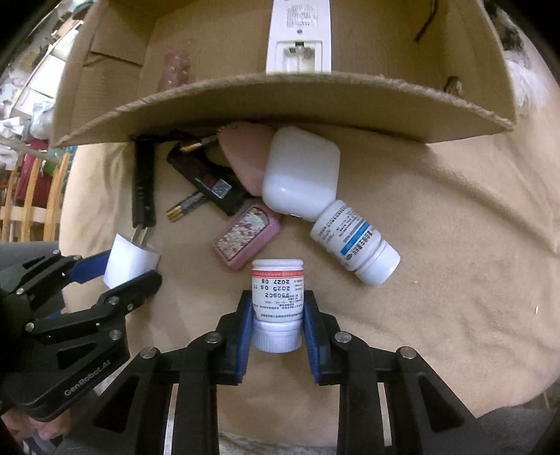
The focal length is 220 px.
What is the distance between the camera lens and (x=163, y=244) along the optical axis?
0.144m

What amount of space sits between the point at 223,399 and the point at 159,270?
0.110m

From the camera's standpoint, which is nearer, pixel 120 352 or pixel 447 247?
pixel 120 352

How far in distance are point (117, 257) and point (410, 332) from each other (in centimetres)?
20.5

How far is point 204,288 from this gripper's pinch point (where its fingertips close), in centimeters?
5.1

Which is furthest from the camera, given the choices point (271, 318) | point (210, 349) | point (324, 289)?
point (324, 289)

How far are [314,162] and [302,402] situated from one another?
0.494 ft

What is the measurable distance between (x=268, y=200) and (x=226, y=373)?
82 mm

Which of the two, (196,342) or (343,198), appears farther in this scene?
(343,198)

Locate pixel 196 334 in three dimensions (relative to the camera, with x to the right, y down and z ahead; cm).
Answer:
(-5.7, 6.4, 13.5)

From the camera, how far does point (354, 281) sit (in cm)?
11.6

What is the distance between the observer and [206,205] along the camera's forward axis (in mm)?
138

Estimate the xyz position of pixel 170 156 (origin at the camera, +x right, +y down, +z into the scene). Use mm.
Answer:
(-82, -65, 140)

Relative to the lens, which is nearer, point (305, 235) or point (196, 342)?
point (196, 342)

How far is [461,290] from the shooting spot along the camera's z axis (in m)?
0.099

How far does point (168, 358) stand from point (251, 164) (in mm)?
112

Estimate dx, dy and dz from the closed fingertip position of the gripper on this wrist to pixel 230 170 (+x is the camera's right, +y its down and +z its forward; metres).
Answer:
(-0.033, -0.084, 0.005)

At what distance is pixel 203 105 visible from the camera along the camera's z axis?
0.075 meters

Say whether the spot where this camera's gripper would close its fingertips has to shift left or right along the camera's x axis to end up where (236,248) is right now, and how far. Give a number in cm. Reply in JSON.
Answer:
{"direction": "left", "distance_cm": 2.5}

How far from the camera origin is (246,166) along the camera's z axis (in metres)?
0.126

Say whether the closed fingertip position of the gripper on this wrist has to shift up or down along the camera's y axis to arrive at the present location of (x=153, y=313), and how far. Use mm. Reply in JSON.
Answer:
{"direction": "down", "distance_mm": 19}

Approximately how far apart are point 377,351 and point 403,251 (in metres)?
0.064

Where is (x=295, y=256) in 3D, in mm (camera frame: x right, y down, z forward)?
(10, 8, 124)

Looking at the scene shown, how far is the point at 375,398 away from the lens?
0.148 feet

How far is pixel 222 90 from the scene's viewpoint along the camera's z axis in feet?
0.185

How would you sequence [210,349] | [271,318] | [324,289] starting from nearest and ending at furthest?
[210,349], [271,318], [324,289]

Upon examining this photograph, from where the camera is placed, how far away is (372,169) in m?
0.116
